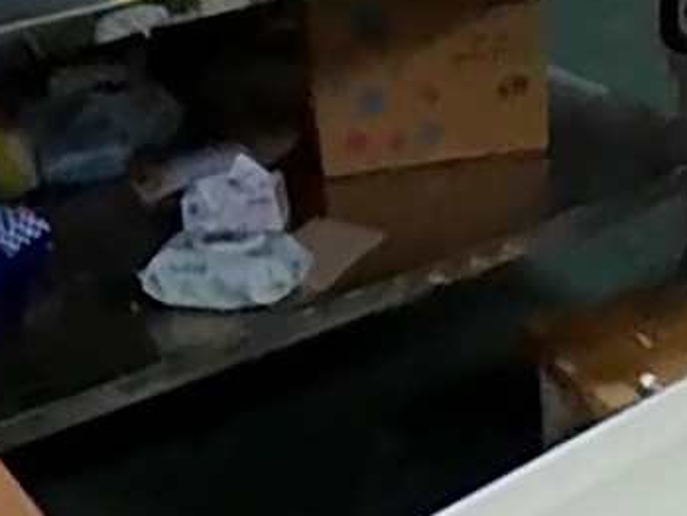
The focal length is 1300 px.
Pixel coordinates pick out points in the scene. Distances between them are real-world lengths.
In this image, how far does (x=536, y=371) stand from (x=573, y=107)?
0.809 m

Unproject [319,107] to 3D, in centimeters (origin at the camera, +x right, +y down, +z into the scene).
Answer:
(-3.6, -23.1, 198.9)

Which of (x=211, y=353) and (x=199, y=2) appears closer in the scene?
(x=199, y=2)

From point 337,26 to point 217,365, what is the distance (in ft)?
2.073

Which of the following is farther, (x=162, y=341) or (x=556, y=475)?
(x=162, y=341)

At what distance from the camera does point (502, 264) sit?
1.819 m

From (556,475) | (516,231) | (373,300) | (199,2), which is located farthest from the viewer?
(516,231)

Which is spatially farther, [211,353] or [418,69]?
[418,69]

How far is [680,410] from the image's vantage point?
54.3 cm

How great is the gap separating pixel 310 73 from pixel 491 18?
0.303 metres

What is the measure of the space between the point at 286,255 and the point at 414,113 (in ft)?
1.510

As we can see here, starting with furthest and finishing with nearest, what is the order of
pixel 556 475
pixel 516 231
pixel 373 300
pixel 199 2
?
pixel 516 231 > pixel 373 300 > pixel 199 2 > pixel 556 475

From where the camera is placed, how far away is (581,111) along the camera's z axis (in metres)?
2.310

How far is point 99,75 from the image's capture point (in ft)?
6.861

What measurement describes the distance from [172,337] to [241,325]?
8.9cm

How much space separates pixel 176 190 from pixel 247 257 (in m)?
0.343

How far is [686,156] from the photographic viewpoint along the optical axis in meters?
2.162

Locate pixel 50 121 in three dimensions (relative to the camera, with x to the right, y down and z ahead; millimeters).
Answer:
(-452, -212, 2025)

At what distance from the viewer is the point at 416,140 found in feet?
6.465

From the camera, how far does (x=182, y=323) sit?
1.610 meters

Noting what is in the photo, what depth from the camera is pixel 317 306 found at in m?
1.598

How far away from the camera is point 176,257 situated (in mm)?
1582

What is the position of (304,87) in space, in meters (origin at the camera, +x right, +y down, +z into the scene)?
(-0.061, -0.265, 2.021)
